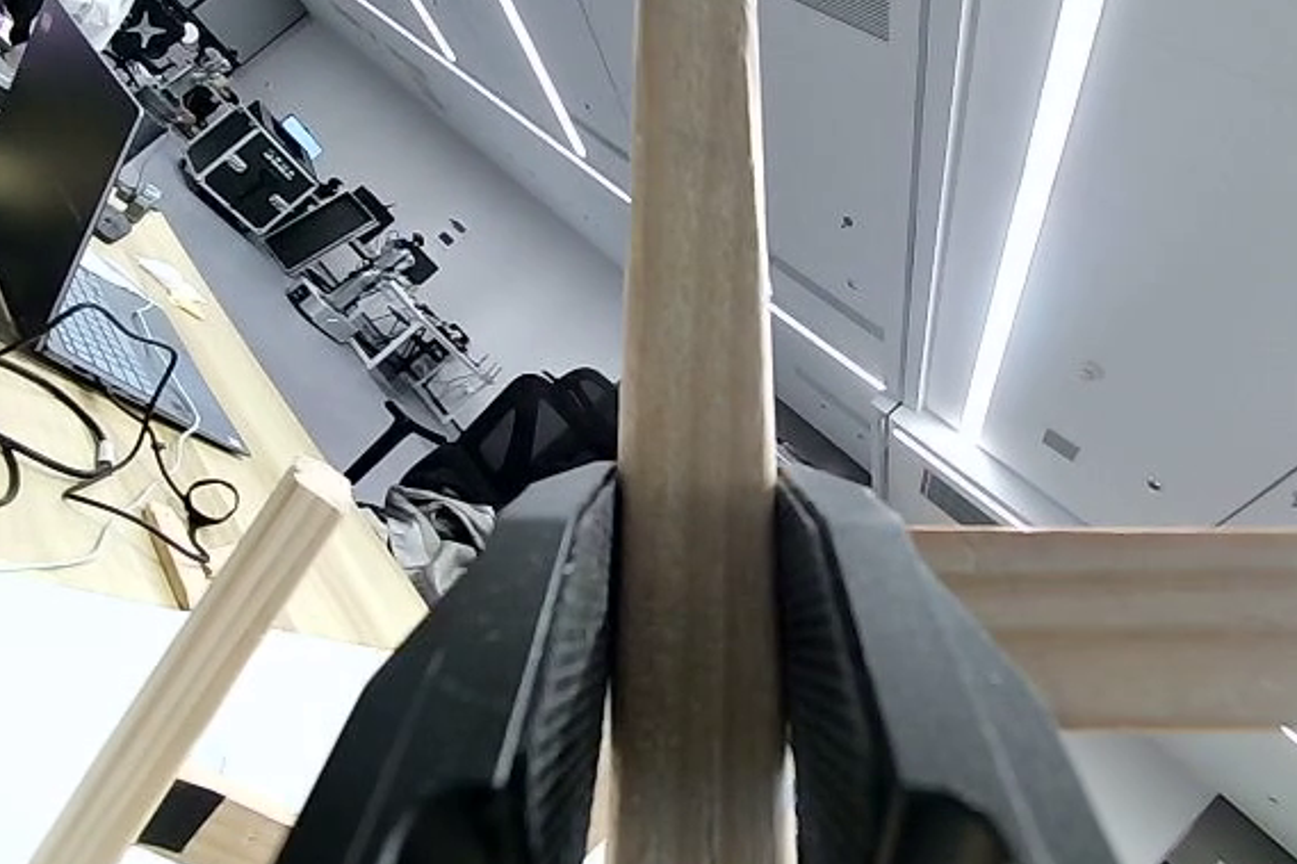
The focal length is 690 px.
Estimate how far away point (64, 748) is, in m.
0.351
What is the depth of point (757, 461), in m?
0.094
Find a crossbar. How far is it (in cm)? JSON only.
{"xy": [1163, 616], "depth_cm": 11.4}
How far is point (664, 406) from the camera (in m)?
0.097
